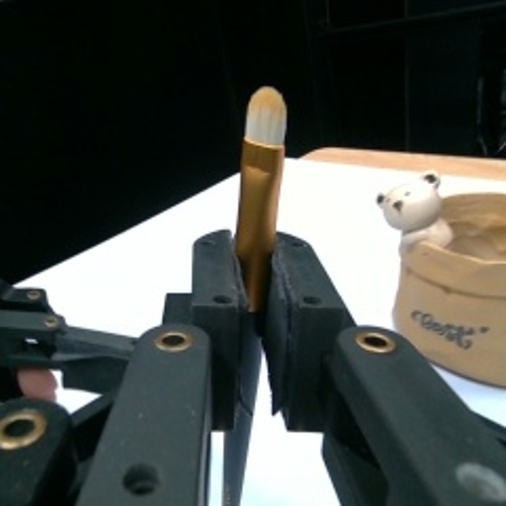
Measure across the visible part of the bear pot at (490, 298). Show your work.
True size ≈ 9.8 cm
Opposite edges: (448, 370), (492, 192)
Size in pixels = √((492 - 448)² + (370 - 192)²) = 183 px
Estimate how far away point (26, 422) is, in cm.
5.6
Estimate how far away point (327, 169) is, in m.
0.557
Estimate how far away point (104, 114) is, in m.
1.170
